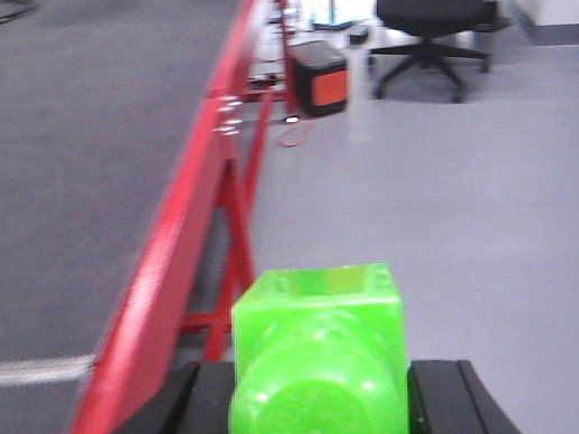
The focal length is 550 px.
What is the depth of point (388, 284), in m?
0.12
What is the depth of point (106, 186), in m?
0.81
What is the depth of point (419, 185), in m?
2.12
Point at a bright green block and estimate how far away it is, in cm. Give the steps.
Pixel: (321, 411)
Edges: (233, 403), (406, 397)
Size in the image = sqrt((406 - 233)**2 + (403 - 397)**2) = 173 px
Actual size ~ 3.0 cm
Distance from the camera = focal length * actual size / size in the image = 550 * 3.0 / 173 = 9.5 cm
